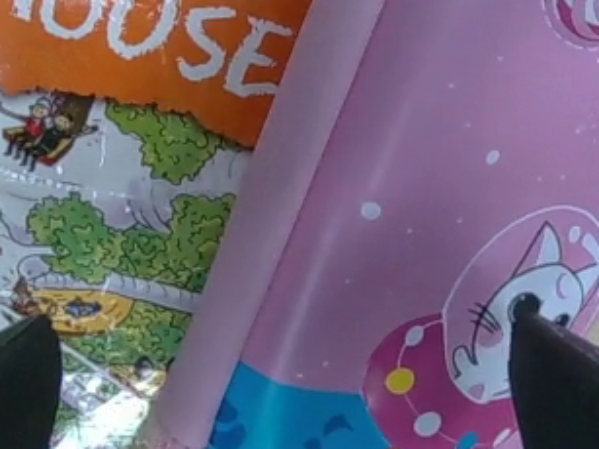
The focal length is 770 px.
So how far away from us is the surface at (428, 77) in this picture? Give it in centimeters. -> 12.9 cm, roughly.
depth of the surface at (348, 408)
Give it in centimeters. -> 15.8 cm from the camera.
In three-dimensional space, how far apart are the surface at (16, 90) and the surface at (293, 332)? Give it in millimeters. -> Straight line: 76 mm.
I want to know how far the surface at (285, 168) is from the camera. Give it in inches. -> Its depth is about 5.6 in.
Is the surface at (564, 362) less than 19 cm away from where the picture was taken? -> Yep
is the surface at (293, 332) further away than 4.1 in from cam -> Yep
